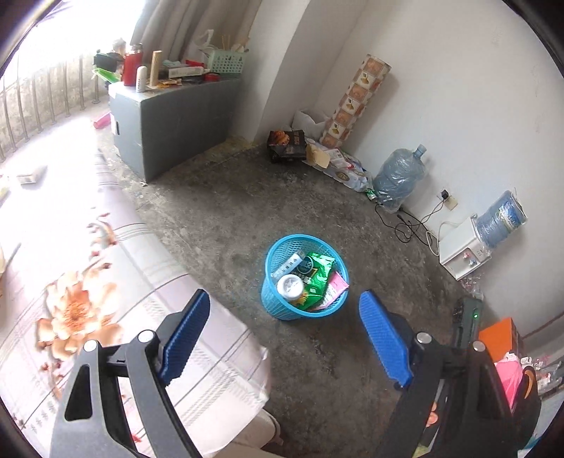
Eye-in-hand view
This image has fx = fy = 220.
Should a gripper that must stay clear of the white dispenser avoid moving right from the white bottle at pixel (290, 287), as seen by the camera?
yes
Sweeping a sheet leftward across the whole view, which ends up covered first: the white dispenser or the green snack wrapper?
the white dispenser
